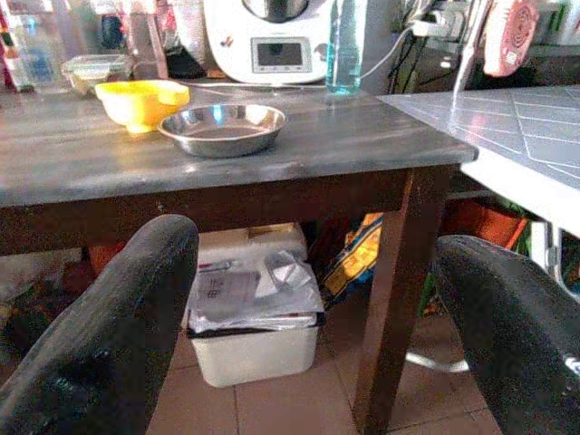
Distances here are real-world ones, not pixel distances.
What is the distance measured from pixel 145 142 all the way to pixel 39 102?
0.376 metres

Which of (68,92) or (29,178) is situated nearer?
(29,178)

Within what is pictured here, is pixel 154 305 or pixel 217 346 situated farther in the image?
pixel 217 346

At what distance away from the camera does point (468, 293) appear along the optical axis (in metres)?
0.085

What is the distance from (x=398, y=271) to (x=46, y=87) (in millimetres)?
783

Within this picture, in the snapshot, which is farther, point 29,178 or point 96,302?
point 29,178

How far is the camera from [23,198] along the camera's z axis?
0.372 meters

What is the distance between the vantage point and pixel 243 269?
0.975 meters

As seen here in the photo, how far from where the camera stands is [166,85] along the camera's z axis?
55.0 cm

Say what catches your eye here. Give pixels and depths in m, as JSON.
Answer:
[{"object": "steel bowl", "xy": [222, 128], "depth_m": 0.520}]

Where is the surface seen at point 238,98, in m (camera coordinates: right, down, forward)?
(-0.103, -0.227, 0.716)

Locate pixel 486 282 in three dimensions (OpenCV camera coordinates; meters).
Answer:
(0.042, 0.015, 0.078)

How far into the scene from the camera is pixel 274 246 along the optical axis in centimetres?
101.3

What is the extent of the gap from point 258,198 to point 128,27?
1.904ft

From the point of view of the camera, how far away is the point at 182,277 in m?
0.088

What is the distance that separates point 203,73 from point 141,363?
94.1cm

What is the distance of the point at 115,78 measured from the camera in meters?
0.713

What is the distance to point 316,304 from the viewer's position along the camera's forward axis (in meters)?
0.876
